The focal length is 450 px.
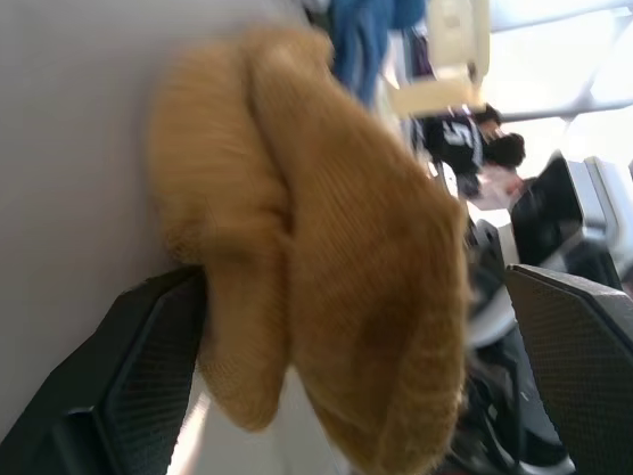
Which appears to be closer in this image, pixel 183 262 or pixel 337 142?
pixel 337 142

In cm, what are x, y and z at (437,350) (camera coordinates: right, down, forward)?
(1.9, 1.7, 6.9)

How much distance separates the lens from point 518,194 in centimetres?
21.5

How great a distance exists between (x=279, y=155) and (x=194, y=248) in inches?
1.08

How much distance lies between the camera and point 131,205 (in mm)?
94

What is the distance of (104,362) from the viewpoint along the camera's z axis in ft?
0.205

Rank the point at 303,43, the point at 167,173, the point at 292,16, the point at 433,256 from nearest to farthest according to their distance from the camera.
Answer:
the point at 433,256 → the point at 167,173 → the point at 303,43 → the point at 292,16

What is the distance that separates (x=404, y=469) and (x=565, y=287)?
0.042 metres

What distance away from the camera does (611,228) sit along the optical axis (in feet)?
0.540

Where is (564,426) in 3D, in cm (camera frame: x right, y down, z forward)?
(4.3, 3.3, 7.7)

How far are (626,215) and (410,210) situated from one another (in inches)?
5.36

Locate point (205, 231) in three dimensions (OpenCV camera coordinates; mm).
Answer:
(-22, -1, 89)

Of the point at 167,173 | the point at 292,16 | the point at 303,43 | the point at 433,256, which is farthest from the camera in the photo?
the point at 292,16

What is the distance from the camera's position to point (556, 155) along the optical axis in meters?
0.190

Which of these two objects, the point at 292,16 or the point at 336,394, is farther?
the point at 292,16

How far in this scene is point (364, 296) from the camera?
0.240 ft

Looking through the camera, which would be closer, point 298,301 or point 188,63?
point 298,301

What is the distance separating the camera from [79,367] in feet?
0.205

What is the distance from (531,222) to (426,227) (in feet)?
0.500

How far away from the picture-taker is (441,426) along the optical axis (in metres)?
0.070

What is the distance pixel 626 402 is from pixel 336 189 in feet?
0.177

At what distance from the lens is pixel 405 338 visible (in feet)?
0.235

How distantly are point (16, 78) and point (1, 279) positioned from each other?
0.035 meters
